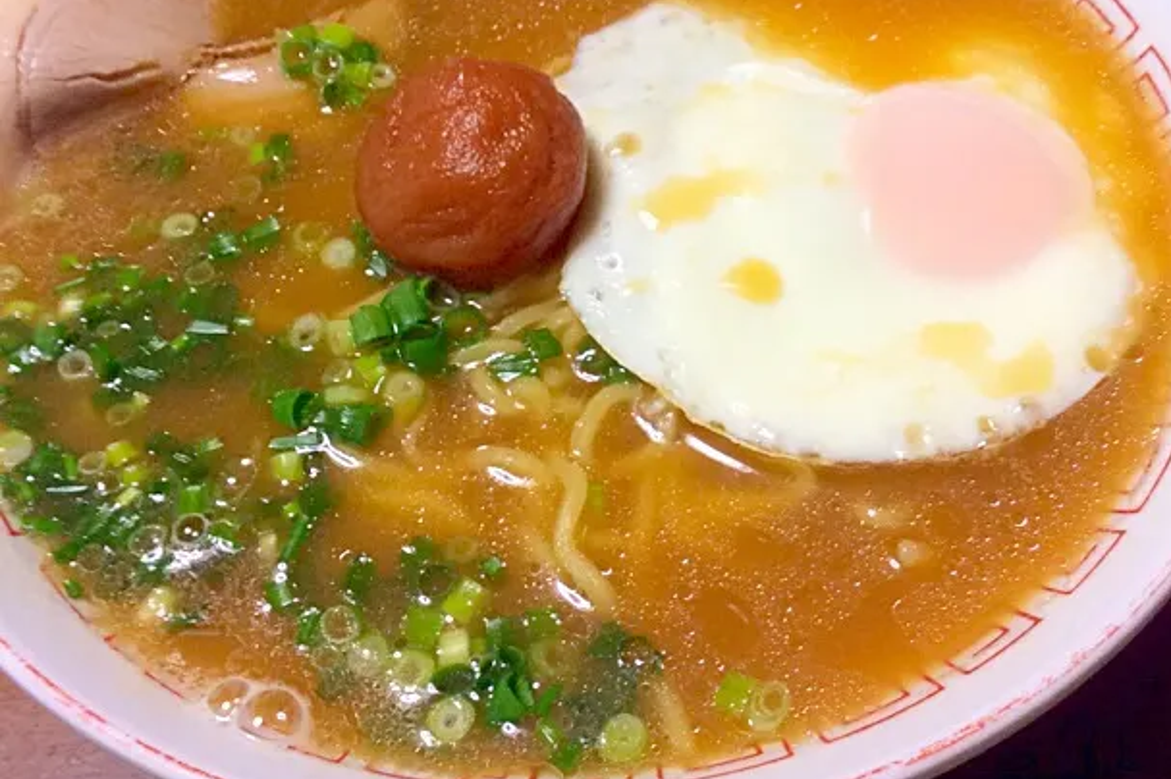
the fried egg observed depth (inches) = 13
the spot at (930, 423) observed depth (inches) = 12
the spot at (1071, 328) observed depth (inches) = 13
the spot at (386, 587) observed depth (inches) = 12
the spot at (899, 37) observed depth (inches) = 14
